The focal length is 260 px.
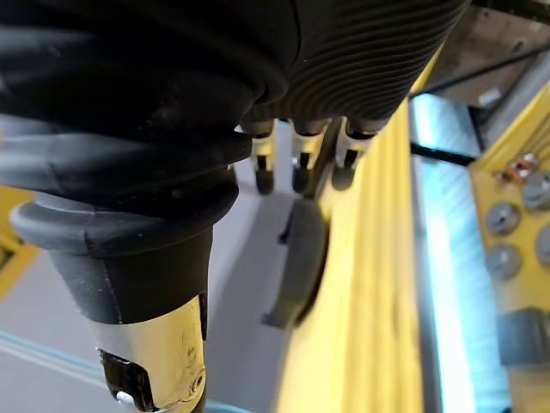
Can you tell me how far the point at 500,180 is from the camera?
64.2cm

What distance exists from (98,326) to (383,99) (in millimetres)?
110

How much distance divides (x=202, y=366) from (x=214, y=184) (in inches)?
2.75

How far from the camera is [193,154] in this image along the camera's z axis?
0.176ft

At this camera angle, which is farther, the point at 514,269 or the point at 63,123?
the point at 514,269

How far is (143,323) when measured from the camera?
0.069 metres

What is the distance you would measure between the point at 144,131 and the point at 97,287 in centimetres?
4.0

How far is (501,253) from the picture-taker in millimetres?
574

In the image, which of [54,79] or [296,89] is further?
[296,89]

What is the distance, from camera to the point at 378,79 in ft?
0.262

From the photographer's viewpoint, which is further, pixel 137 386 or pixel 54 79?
pixel 137 386

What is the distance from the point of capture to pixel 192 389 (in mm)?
91

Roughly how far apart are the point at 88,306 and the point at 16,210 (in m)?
0.028

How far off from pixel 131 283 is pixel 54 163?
3.1cm

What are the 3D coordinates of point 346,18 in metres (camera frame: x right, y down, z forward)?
(0.018, -0.047, 0.061)

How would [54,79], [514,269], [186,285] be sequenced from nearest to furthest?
[54,79] → [186,285] → [514,269]

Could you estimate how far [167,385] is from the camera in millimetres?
82

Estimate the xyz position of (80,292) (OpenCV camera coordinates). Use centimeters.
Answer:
(-4.7, 1.9, 6.5)

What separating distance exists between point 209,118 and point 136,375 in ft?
0.247

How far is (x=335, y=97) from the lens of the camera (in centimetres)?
8.6

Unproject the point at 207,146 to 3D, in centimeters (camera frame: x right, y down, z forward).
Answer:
(-1.3, -1.5, 5.6)

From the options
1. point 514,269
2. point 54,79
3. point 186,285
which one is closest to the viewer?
point 54,79

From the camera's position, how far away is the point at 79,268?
6.0 centimetres
